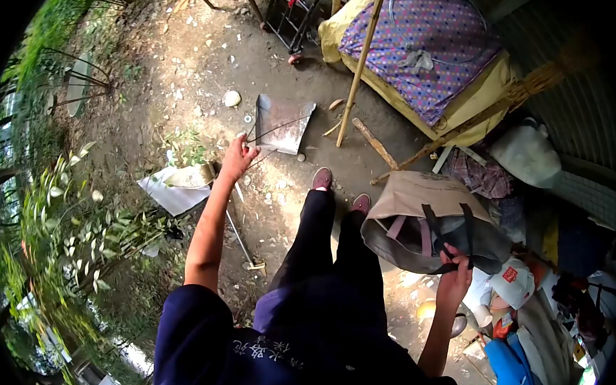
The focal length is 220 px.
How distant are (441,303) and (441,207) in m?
0.233

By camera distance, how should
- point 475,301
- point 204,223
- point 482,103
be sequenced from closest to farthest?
point 204,223
point 482,103
point 475,301

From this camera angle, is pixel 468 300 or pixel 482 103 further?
pixel 468 300

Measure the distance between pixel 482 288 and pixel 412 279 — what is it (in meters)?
0.833

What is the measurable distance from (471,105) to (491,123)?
3.99 inches

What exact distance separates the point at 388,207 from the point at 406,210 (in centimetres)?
4.5

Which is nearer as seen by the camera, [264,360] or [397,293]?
[264,360]

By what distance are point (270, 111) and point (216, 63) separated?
498 mm

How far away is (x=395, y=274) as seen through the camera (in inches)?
58.76

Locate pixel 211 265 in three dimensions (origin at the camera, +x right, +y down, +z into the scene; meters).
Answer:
(-0.173, 0.127, 0.345)

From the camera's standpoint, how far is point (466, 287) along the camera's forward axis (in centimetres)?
32.8

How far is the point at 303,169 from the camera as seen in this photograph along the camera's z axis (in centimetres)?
119.2

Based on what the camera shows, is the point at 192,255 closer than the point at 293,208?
Yes

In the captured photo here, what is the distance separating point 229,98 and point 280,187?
0.587m

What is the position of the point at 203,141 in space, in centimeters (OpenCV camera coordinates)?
(-61.8, -31.2, 117.0)

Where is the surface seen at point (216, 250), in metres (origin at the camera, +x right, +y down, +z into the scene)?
(-0.172, 0.107, 0.375)

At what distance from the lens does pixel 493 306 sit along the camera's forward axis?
1.286 m

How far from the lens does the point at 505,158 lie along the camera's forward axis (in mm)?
779

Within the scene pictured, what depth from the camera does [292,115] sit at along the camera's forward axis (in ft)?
3.467

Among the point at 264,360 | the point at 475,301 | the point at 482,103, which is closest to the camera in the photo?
the point at 264,360

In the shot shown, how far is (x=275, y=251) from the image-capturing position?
1.341 meters

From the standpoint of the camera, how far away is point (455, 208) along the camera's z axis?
44.1 centimetres

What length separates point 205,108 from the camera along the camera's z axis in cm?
111.0
